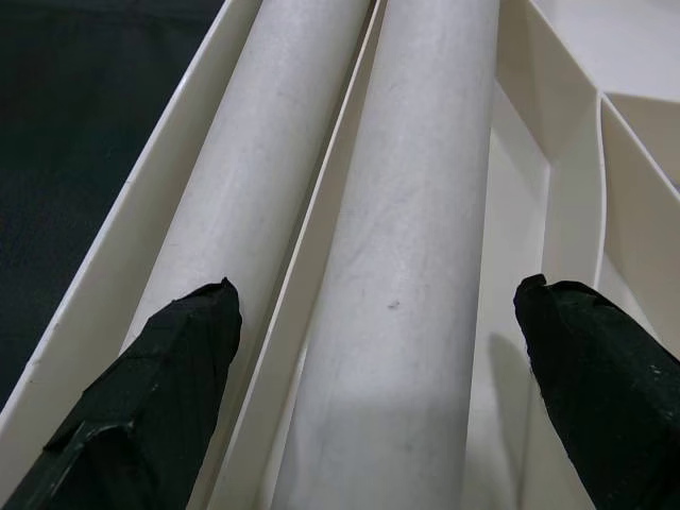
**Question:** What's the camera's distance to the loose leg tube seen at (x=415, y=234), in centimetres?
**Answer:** Approx. 9.4 centimetres.

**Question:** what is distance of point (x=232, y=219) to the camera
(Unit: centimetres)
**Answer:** Approx. 11.3 centimetres.

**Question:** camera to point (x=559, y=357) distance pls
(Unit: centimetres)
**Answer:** Approx. 8.3 centimetres.

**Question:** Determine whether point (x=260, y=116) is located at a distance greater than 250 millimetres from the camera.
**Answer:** No.

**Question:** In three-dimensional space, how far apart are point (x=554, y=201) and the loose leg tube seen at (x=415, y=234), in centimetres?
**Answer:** Approx. 9.5 centimetres.

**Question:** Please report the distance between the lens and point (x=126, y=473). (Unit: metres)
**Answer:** Approx. 0.060 metres.

